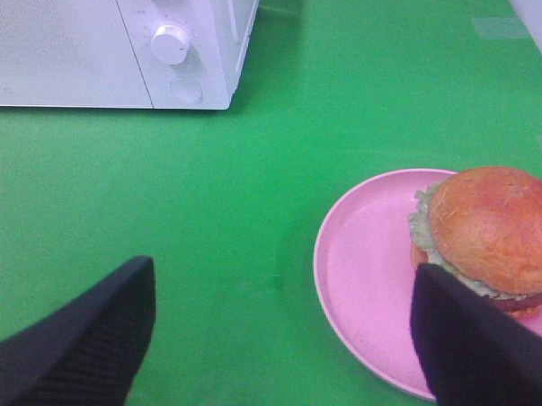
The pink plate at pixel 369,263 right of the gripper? Yes.
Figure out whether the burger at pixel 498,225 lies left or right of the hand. Right.
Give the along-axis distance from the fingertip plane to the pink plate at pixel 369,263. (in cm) 23.4 centimetres.
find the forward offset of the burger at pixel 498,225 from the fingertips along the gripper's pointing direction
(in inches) 6.1 inches.
